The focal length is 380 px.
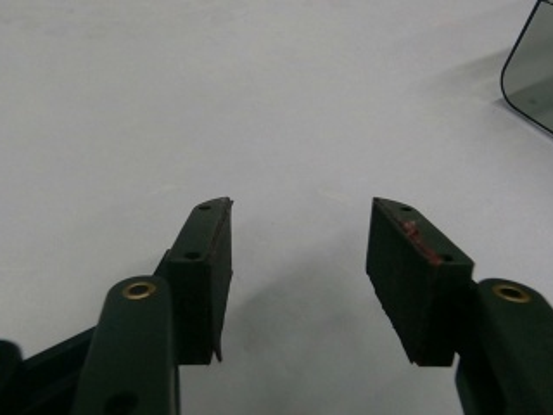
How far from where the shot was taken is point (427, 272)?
2.82 inches

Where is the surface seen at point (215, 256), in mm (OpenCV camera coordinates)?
(-13, 10, 78)

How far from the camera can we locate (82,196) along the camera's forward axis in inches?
5.67

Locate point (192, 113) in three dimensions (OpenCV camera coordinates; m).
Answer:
(-0.040, -0.044, 0.176)

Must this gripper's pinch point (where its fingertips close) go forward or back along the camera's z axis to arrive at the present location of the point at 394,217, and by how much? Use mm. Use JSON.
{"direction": "back", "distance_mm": 25}

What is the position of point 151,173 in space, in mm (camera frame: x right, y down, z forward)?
(-51, -14, 152)

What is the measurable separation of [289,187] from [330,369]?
0.227 feet

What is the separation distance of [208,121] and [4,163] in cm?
8.8

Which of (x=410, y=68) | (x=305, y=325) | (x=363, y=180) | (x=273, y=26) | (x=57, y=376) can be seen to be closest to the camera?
(x=57, y=376)

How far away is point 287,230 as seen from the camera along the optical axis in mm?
136

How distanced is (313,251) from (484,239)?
2.44 inches

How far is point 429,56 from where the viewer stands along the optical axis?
0.21 metres

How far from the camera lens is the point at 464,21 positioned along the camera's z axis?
235 millimetres

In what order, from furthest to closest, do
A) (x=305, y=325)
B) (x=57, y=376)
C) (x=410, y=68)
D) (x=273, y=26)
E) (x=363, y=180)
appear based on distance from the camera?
(x=273, y=26), (x=410, y=68), (x=363, y=180), (x=305, y=325), (x=57, y=376)

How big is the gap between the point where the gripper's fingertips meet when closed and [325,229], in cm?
2.6

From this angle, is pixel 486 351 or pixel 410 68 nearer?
pixel 486 351

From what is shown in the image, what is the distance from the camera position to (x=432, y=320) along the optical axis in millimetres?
73

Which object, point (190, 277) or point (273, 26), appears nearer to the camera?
point (190, 277)

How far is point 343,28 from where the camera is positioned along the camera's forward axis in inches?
8.92

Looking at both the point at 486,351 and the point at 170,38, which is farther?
the point at 170,38

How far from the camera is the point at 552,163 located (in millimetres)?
161

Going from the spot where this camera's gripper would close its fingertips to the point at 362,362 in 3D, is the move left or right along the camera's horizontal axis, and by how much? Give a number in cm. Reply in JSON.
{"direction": "right", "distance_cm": 1.9}

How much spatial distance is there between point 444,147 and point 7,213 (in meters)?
0.18

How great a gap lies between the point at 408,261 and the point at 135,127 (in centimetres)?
13.8

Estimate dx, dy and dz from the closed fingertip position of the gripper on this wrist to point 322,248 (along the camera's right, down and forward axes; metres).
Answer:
(0.010, 0.007, 0.018)

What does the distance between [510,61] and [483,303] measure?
0.17 m

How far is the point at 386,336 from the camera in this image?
11.4cm
